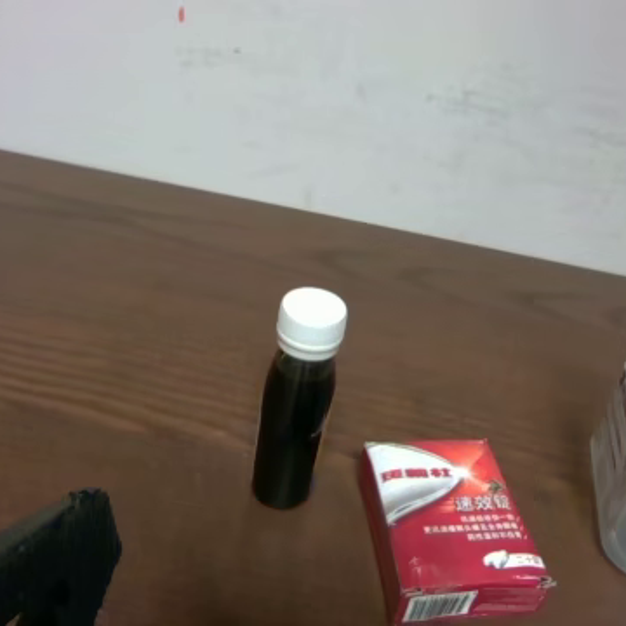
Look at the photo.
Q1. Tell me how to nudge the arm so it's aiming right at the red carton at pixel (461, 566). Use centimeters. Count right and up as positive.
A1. 3.9, -13.0

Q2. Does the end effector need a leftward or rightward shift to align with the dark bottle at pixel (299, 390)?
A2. left

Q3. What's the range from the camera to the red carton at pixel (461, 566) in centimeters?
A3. 24.0

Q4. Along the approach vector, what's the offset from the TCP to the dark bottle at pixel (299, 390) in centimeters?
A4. 14.0

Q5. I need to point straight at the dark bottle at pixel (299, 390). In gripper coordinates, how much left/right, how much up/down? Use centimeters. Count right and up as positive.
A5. -3.2, -6.9

